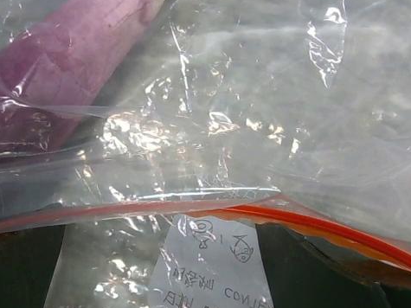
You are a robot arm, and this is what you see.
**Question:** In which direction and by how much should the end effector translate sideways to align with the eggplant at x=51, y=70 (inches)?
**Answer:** About 1.6 inches left, I think.

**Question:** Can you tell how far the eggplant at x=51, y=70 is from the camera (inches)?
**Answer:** Maybe 5.0 inches.

